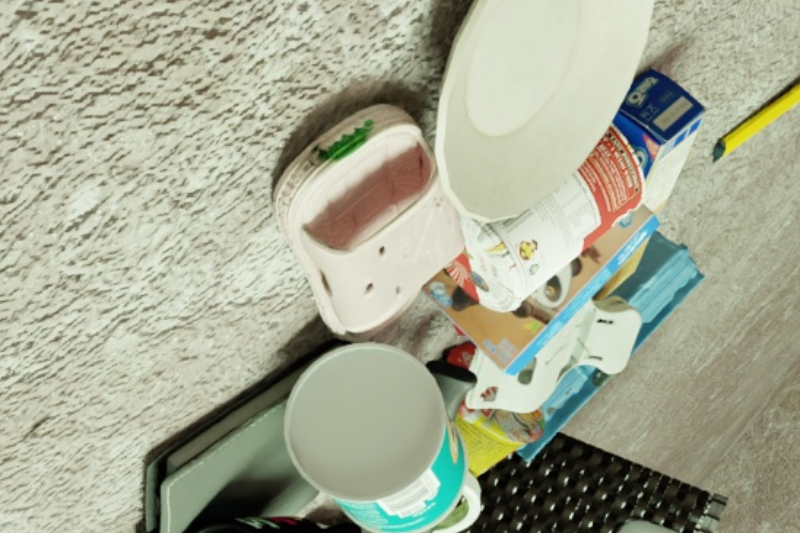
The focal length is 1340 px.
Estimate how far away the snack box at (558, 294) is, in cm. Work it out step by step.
Edge pixels: (487, 358), (645, 208)
True span across the line of sight ≈ 15.2 cm
Apparent span = √((645 − 487)² + (358 − 208)²) = 218 px
Depth = focal length × true span ÷ apparent span = 1340 × 15.2 ÷ 218 = 93.4 cm
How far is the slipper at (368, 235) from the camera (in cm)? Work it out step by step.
Edge pixels: (328, 130), (409, 307)
True span across the line of sight ≈ 11.2 cm
Apparent span = √((409 − 328)² + (307 − 130)²) = 195 px
Depth = focal length × true span ÷ apparent span = 1340 × 11.2 ÷ 195 = 77.0 cm
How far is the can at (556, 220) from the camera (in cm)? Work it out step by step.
Edge pixels: (462, 288), (633, 148)
True span across the line of sight ≈ 14.1 cm
Apparent span = √((633 − 462)² + (288 − 148)²) = 221 px
Depth = focal length × true span ÷ apparent span = 1340 × 14.1 ÷ 221 = 85.5 cm
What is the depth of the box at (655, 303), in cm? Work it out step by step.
Edge pixels: (681, 245), (531, 461)
True span across the line of sight ≈ 23.2 cm
Apparent span = √((681 − 531)² + (461 − 245)²) = 263 px
Depth = focal length × true span ÷ apparent span = 1340 × 23.2 ÷ 263 = 118.2 cm
